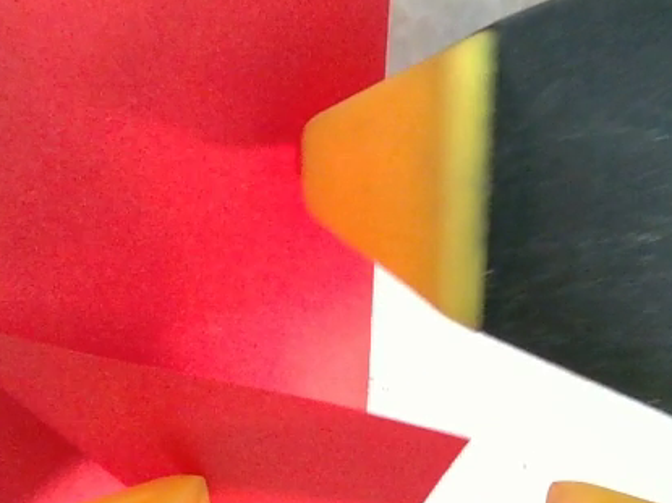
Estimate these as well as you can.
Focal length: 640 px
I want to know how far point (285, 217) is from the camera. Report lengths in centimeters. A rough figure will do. Roughly 12 cm.
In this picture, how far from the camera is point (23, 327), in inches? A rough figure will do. 4 in or so.
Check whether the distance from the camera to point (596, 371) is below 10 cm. yes
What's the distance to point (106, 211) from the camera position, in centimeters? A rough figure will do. Around 10 cm.
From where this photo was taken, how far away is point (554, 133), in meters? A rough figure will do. Roughly 0.06 m from the viewpoint.
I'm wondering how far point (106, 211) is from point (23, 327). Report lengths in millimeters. Estimated: 21 mm.
